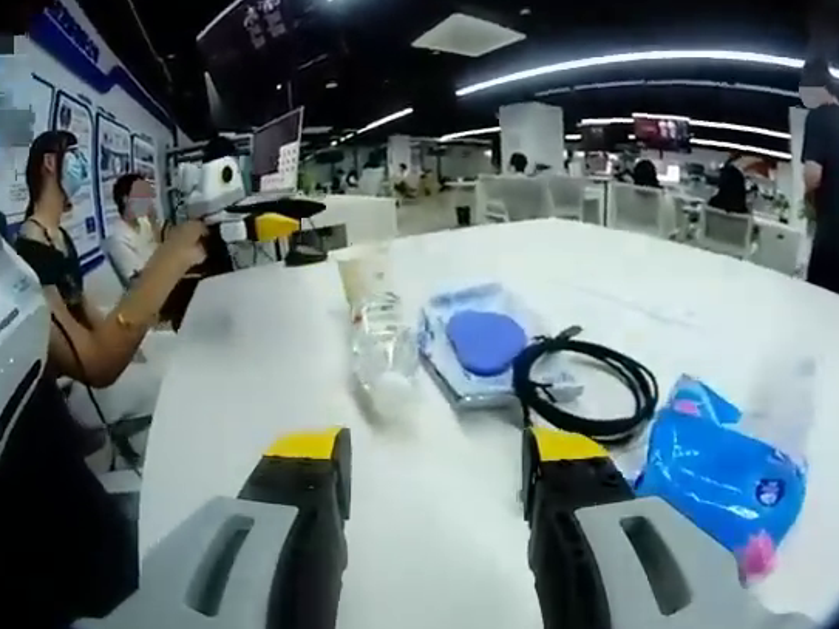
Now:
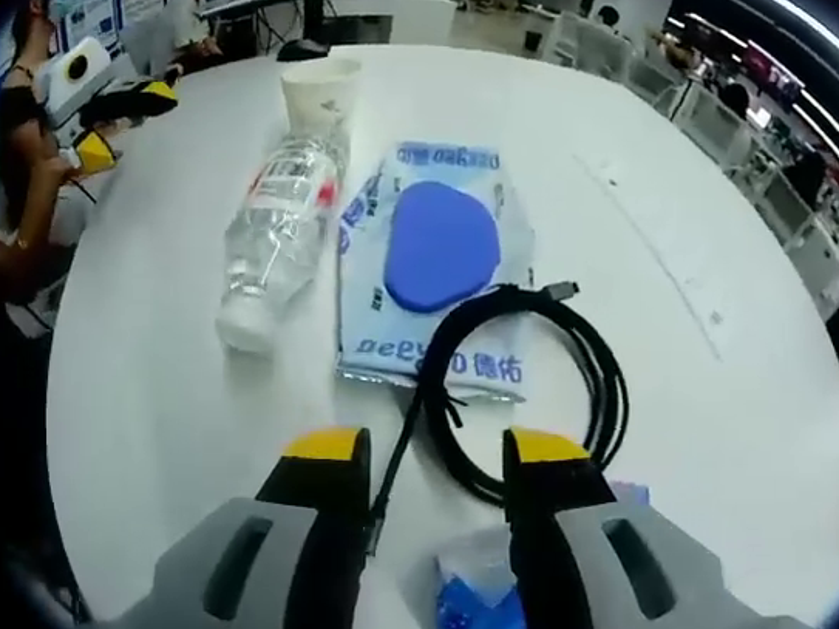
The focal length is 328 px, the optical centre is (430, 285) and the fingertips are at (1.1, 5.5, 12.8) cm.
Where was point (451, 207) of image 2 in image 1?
[483, 320]
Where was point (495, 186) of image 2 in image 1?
[505, 299]
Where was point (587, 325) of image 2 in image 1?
[602, 347]
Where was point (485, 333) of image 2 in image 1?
[540, 367]
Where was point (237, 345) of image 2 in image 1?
[385, 411]
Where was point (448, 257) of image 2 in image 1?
[496, 343]
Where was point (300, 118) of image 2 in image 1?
[361, 286]
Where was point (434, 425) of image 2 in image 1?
[546, 414]
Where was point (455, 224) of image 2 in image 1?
[490, 327]
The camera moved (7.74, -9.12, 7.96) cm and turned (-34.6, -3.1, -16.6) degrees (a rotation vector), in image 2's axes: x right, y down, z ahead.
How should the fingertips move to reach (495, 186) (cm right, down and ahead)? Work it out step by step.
In image 1: (505, 299)
Lens distortion: too large to triangulate
Estimated depth ~ 25.9 cm
Right of the camera ~ 5.4 cm
Down from the camera ~ -8.3 cm
From the fingertips = (right, down, depth) - fingertips = (5.4, -8.3, 25.9) - (1.1, 5.5, 12.8) = (4.3, -13.8, 13.1) cm
Between the fingers? no
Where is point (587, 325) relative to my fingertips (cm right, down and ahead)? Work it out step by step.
In image 1: (602, 347)
Lens distortion: too large to triangulate
Estimated depth ~ 19.6 cm
Right of the camera ~ 10.3 cm
Down from the camera ~ 2.6 cm
From the fingertips = (right, down, depth) - fingertips = (10.3, 2.6, 19.6) - (1.1, 5.5, 12.8) = (9.2, -2.9, 6.8) cm
Between the fingers? no
